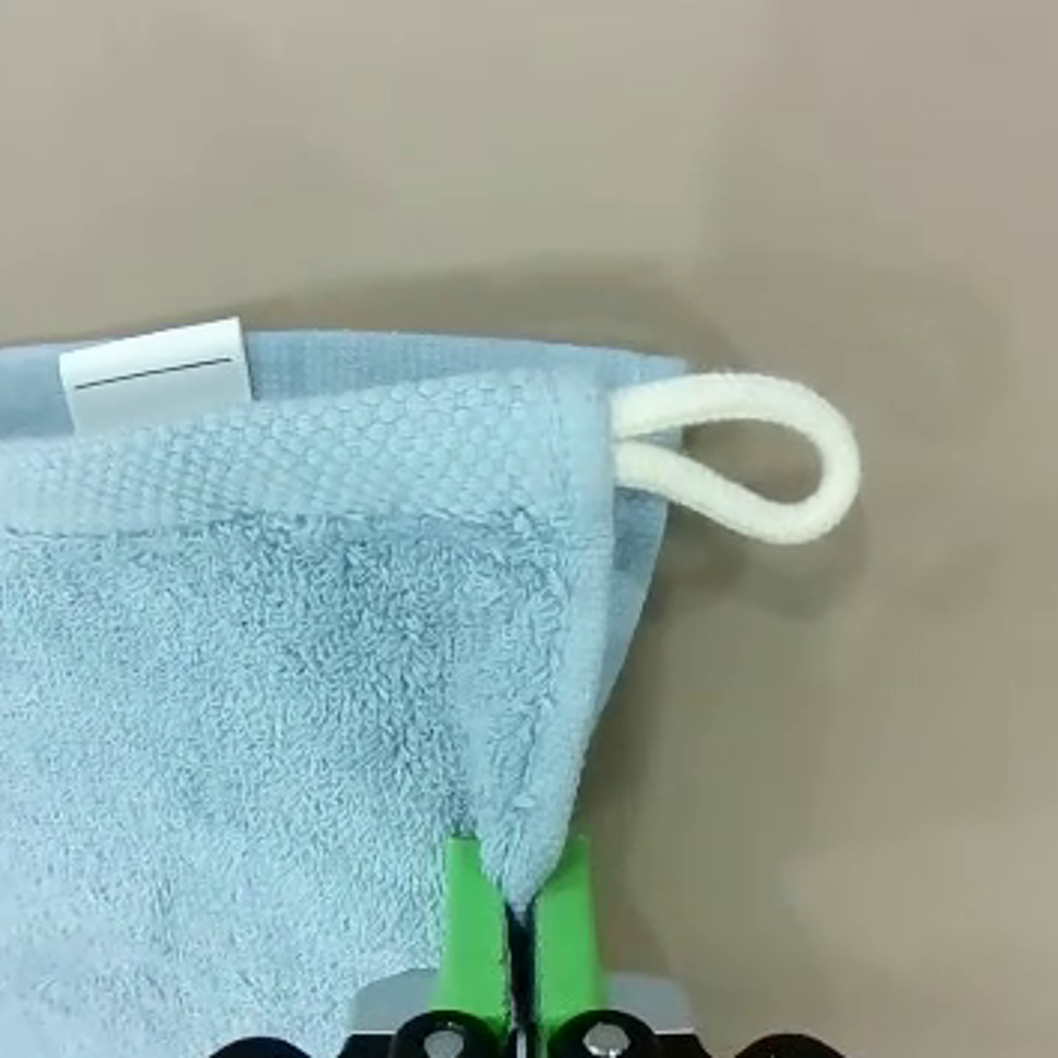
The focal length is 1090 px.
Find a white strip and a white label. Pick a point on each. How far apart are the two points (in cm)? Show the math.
White strip: at (703, 398), depth ~ 12.3 cm
White label: at (150, 381), depth ~ 15.3 cm
Gap across the image ~ 7.6 cm
Depth gap = 15.3 - 12.3 = 3.0 cm
Straight-line distance = sqrt(gap across the image**2 + depth gap**2) = sqrt(7.6**2 + 3.0**2) = 8.2 cm
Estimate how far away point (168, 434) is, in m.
0.136
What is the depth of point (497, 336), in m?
0.148
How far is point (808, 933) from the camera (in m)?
0.165
